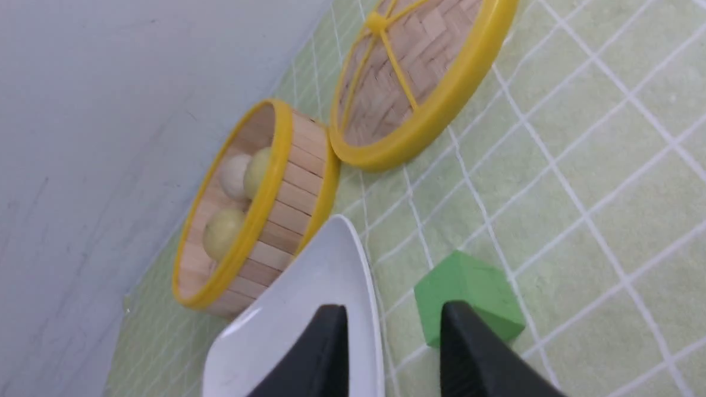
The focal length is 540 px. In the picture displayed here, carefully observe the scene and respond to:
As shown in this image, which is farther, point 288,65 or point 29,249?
point 29,249

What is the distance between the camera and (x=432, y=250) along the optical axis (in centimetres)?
34.3

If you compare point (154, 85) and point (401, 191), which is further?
point (154, 85)

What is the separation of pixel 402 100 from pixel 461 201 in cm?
11.1

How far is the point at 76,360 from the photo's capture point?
1279 mm

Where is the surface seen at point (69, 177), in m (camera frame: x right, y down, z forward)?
(-0.489, -0.035, 0.954)

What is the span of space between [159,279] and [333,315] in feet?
3.02

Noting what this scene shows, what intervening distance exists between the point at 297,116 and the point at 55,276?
2.676 feet

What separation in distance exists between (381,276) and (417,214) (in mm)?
50

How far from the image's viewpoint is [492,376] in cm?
8.2

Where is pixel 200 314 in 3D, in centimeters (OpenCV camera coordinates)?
(-19.0, 14.4, 67.9)

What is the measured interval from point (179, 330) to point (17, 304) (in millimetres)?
621

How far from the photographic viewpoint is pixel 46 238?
3.397 ft

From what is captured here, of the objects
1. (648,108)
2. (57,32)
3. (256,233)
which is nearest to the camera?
(648,108)

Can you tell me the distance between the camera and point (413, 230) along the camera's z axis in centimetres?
36.9

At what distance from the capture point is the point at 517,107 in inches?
12.97

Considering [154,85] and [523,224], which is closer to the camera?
[523,224]

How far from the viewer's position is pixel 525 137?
12.27 inches

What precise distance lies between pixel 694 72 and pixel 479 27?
6.45 inches

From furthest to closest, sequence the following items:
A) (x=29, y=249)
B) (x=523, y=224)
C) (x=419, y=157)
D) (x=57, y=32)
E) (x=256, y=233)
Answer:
(x=29, y=249)
(x=57, y=32)
(x=256, y=233)
(x=419, y=157)
(x=523, y=224)

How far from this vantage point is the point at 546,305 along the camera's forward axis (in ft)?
0.83

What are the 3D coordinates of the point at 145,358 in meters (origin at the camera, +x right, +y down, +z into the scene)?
(-0.309, 0.239, 0.816)

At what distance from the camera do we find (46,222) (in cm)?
101.0
